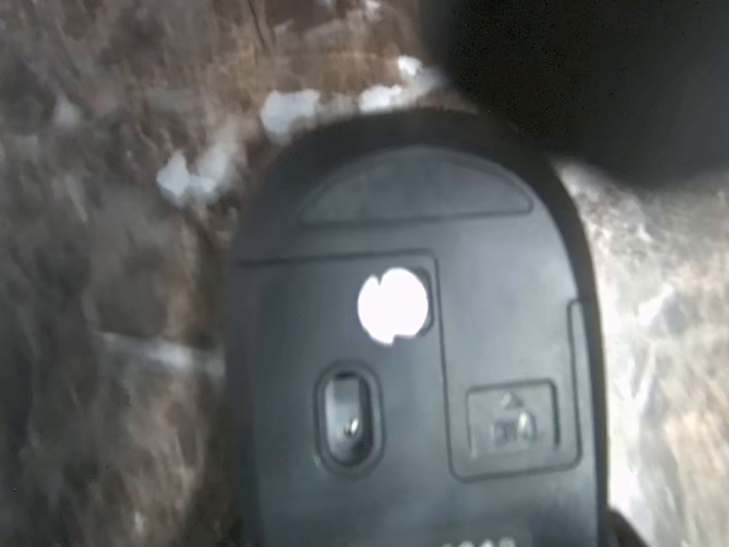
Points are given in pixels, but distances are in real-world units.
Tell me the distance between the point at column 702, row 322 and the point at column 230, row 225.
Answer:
Approximately 10.5 cm.
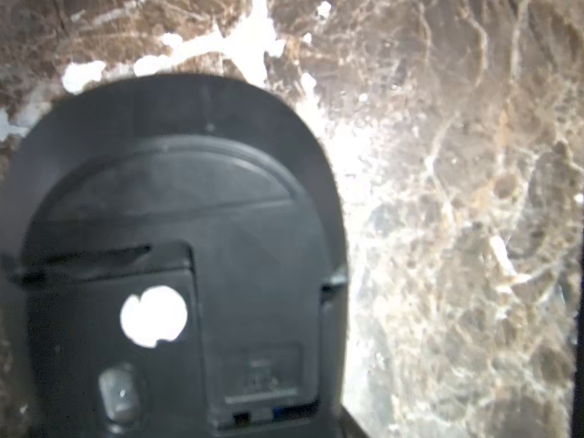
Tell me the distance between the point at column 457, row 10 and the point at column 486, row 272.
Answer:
Approximately 7.9 cm.
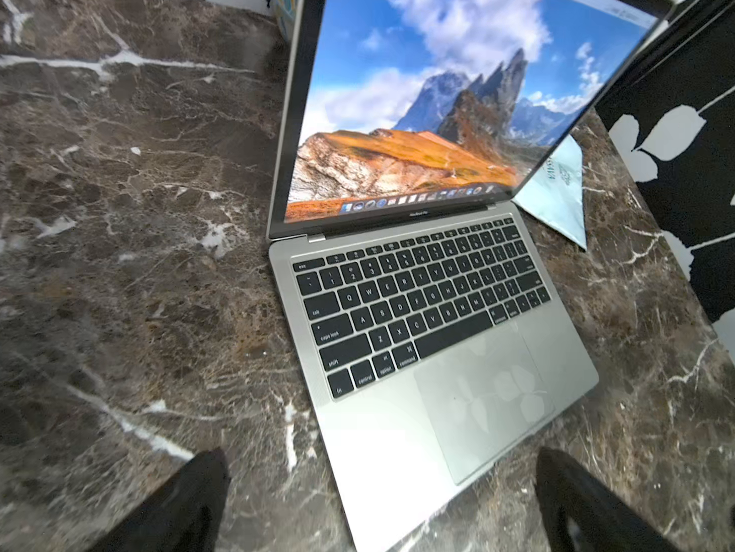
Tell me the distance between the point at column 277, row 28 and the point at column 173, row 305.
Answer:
Approximately 29.7 cm.
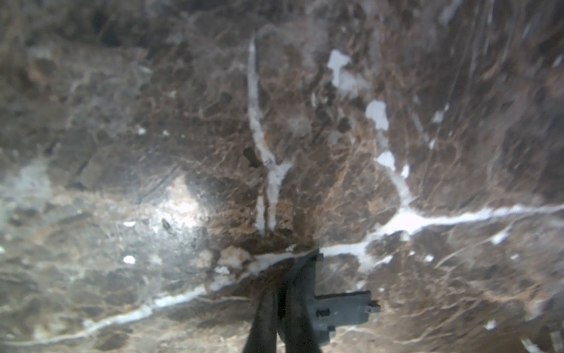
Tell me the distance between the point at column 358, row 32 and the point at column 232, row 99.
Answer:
Approximately 5.3 cm.
